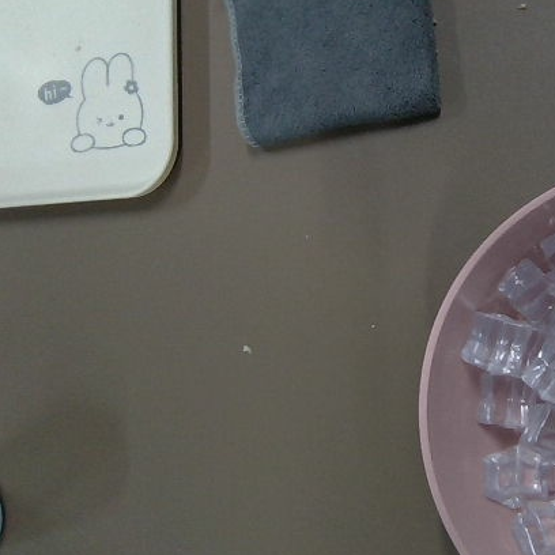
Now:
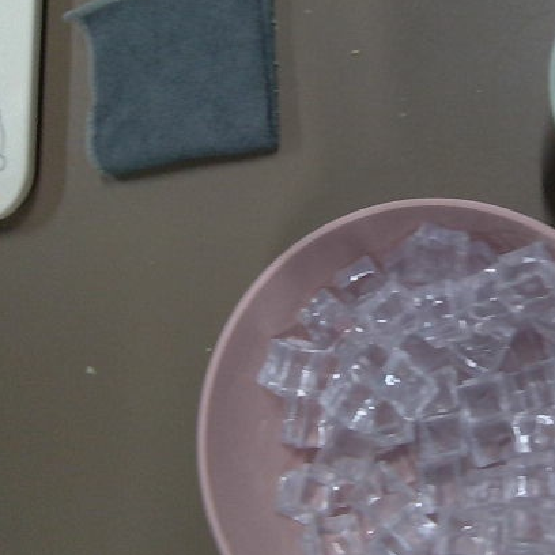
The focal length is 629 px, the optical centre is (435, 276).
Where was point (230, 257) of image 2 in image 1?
[391, 230]
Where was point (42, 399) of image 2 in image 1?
[196, 381]
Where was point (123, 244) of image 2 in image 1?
[274, 219]
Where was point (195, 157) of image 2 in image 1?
[351, 124]
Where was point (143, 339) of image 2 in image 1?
[300, 317]
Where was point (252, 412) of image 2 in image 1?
[457, 392]
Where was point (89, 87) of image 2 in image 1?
[230, 56]
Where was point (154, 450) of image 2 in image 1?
[317, 432]
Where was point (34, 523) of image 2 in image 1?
[192, 506]
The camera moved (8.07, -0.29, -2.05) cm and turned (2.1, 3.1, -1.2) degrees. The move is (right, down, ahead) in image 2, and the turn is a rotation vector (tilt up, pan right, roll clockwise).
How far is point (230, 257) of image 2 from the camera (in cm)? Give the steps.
Same point in image 1: (391, 230)
Lens distortion: small
Corrected for the turn = (391, 230) rotated by (-2.1, -3.1, 1.2) degrees = (357, 252)
Parallax in x = 357 - 230 = 127 px
Pixels from centre = 357 - 435 = -78 px
Depth = (focal length × move right - pixels from centre × move ahead) / parallax = (629 × 8.07 - (-78) × (-2.05)) / 127 = (5076.03 - 159.9) / 127 = 4916.13 / 127 = 38.7 cm
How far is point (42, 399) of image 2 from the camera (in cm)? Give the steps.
Same point in image 1: (196, 381)
Lens distortion: small
Corrected for the turn = (196, 381) rotated by (-2.1, -3.1, 1.2) degrees = (152, 402)
Parallax in x = 152 - 42 = 110 px
Pixels from centre = 152 - 435 = -283 px
Depth = (focal length × move right - pixels from centre × move ahead) / parallax = (629 × 8.07 - (-283) × (-2.05)) / 110 = (5076.03 - 580.15) / 110 = 4495.88 / 110 = 40.9 cm
